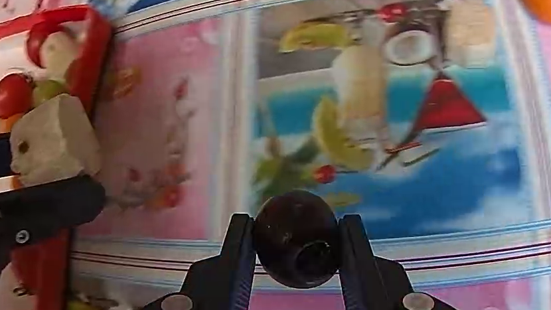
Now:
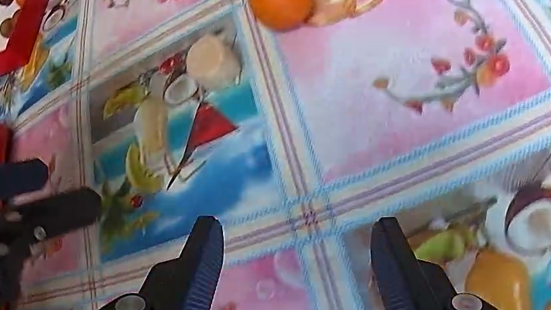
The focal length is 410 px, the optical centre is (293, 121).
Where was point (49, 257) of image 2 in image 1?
[155, 211]
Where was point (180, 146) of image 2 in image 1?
[403, 119]
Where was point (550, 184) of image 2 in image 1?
out of view
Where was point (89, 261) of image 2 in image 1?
hidden
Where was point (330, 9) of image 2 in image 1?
out of view
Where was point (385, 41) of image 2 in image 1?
out of view
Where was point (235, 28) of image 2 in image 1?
out of view
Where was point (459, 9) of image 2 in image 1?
out of view
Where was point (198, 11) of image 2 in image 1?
out of view
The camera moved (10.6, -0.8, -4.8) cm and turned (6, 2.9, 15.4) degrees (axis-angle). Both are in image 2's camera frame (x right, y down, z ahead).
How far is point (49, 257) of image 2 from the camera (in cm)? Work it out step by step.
Same point in image 1: (155, 211)
Lens distortion: too large to triangulate
Depth ~ 23.7 cm
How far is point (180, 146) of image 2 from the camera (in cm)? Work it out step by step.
Same point in image 1: (403, 119)
Lens distortion: small
With the camera's turn undone = (403, 119) rotated by (-6, -2.9, -15.4) degrees = (383, 135)
Parallax in x = 383 - 180 = 203 px
Pixels from centre = 383 - 293 = 90 px
Depth = (focal length * move right - pixels from centre * move ahead) / parallax = (410 * 10.6 - 90 * (-4.8)) / 203 = (4346 - (-432)) / 203 = 4778 / 203 = 23.5 cm
